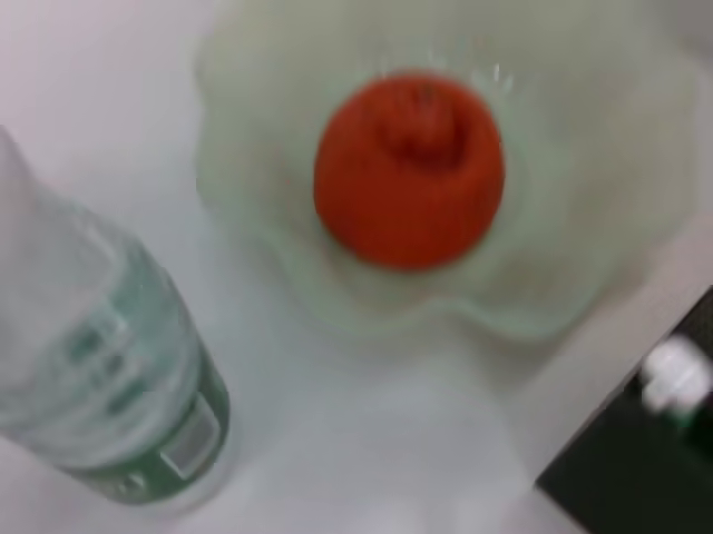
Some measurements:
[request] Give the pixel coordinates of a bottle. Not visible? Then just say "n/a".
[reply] (100, 368)
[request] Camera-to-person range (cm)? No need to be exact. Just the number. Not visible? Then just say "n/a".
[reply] n/a
